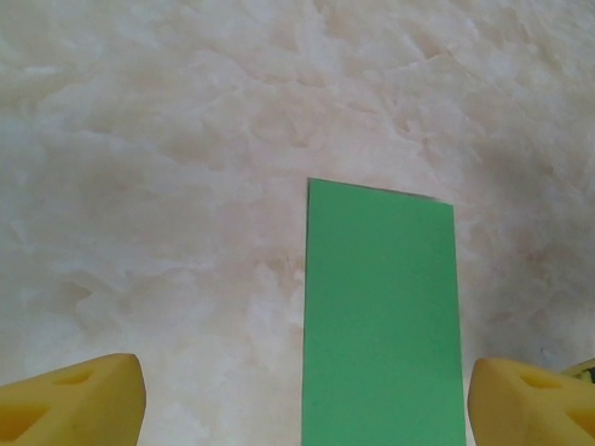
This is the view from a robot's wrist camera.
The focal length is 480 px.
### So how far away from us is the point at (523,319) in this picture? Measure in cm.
32.5 centimeters

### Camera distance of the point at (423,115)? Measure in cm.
34.0 centimeters

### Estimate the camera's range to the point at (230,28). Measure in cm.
28.4 centimeters

